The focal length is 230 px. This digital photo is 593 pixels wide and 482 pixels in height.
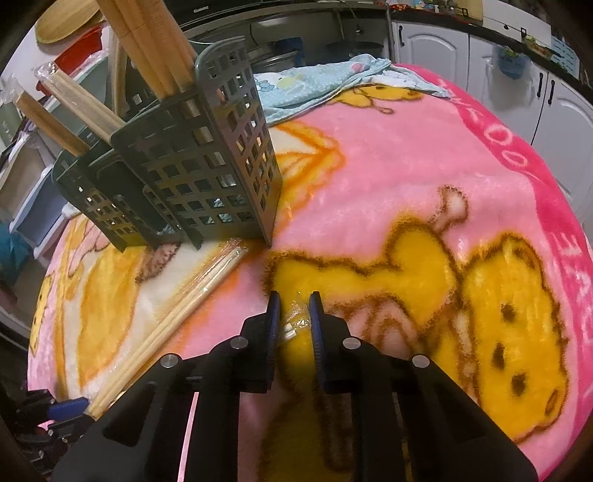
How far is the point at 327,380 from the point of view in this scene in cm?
6.4

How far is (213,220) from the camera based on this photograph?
0.457 feet

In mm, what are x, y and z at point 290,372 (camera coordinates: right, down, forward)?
(-2, 65, 102)

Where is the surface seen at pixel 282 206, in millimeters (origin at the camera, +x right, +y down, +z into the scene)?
(-9, -27, 165)

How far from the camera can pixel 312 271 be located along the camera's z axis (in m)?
0.131

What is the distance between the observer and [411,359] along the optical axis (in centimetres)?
6.6

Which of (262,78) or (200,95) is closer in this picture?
(200,95)

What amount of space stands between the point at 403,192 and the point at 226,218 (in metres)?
0.119

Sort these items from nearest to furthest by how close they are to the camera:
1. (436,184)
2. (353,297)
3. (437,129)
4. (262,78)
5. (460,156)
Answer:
(353,297), (436,184), (460,156), (437,129), (262,78)

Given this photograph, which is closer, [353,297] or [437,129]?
[353,297]

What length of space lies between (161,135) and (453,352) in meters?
0.178

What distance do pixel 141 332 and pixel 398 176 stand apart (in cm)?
22.6

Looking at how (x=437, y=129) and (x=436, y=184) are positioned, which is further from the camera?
(x=437, y=129)

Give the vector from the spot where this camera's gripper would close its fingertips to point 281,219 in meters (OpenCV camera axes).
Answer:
(-0.010, -0.053, 0.028)

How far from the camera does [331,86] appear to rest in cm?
26.3

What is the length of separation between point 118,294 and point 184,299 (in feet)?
0.290

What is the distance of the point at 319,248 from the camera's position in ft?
0.451

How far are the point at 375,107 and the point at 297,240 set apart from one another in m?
0.210

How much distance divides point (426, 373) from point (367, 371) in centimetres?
2.2

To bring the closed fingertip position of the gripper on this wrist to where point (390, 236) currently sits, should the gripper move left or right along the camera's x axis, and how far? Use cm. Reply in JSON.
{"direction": "right", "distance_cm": 5.7}

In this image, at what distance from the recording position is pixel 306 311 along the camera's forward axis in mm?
118

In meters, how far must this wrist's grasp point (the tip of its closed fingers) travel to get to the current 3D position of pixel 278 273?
0.022

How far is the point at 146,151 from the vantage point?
9.0 centimetres

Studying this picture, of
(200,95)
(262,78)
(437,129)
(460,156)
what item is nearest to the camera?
(200,95)

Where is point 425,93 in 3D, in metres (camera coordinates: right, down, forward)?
(0.194, -0.221, 0.241)

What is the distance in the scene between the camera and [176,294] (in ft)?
0.462

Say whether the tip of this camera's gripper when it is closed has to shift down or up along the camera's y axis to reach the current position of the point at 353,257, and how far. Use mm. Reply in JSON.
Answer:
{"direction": "up", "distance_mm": 28}
